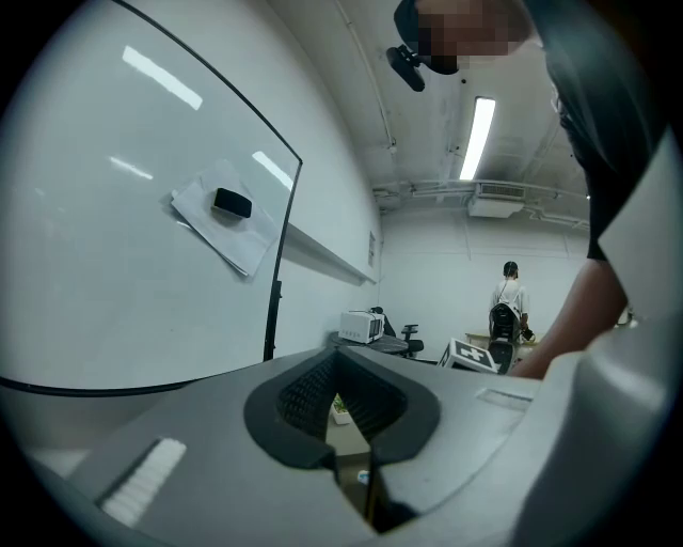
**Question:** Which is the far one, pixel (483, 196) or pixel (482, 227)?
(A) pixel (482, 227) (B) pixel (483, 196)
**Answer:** A

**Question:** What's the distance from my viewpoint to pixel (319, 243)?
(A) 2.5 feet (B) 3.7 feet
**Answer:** B

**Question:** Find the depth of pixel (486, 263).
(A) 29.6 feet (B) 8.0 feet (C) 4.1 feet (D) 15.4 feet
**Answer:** B

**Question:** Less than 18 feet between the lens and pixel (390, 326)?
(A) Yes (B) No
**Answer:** A

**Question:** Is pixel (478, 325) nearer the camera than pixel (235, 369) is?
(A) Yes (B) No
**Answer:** B

